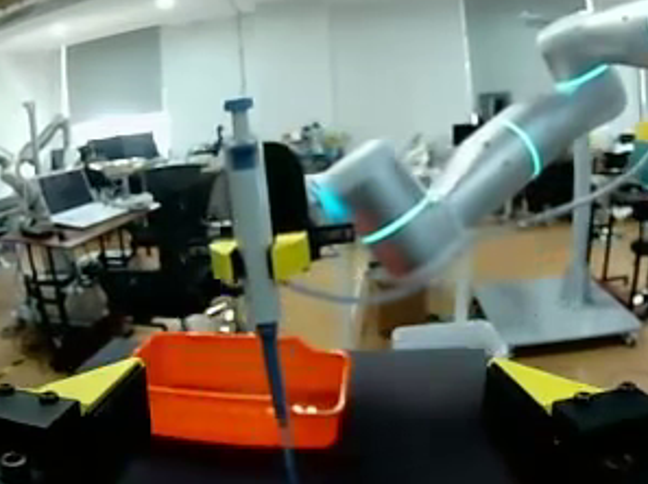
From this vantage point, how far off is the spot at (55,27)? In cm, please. 423.9 centimeters.
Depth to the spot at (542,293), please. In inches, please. 96.8 inches.
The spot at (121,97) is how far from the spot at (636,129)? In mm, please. 6130 millimeters.
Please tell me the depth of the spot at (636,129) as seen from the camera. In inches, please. 159.4 inches.
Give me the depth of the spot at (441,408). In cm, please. 58.8 centimeters.
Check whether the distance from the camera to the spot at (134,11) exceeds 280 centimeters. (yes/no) Yes.
